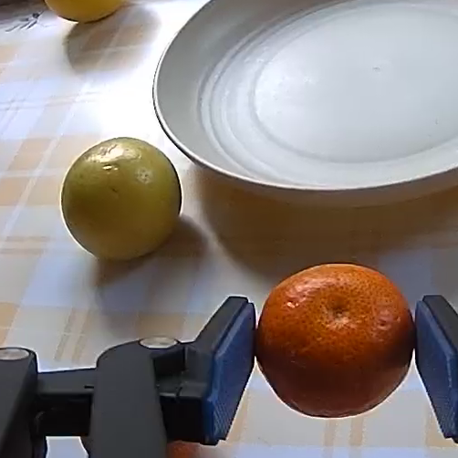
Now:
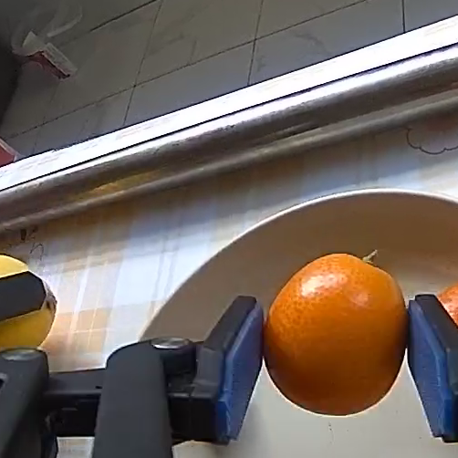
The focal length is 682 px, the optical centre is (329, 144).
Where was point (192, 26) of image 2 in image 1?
hidden
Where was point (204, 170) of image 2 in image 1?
out of view
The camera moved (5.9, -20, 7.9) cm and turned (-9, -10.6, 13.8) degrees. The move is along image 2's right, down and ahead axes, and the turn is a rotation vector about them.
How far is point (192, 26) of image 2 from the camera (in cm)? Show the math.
Same point in image 1: hidden, so can't triangulate
Estimated depth: about 139.0 cm
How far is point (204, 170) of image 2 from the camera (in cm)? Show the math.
Same point in image 1: out of view, so can't triangulate
Estimated depth: about 32.2 cm
